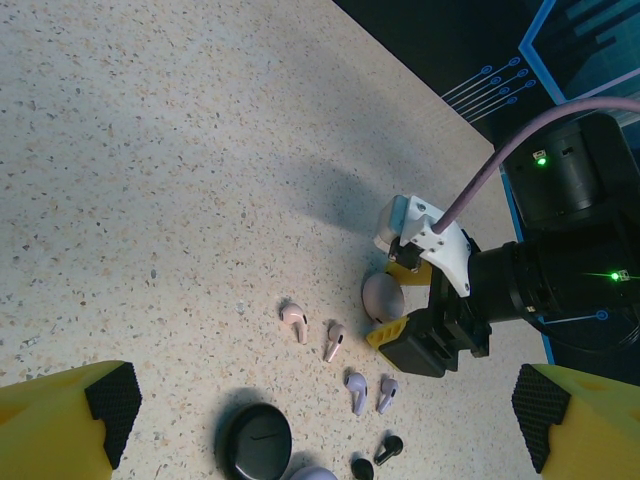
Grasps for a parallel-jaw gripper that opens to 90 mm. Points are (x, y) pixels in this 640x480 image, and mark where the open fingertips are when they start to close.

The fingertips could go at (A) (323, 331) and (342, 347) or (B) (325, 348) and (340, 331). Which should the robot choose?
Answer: A

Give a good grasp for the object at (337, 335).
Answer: [[319, 328], [345, 351]]

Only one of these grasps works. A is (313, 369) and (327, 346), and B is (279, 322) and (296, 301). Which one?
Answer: B

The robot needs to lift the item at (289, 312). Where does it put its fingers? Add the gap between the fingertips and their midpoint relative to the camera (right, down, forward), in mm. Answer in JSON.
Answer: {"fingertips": [[286, 364], [292, 277]], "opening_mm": 67, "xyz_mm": [-23, 60, 295]}

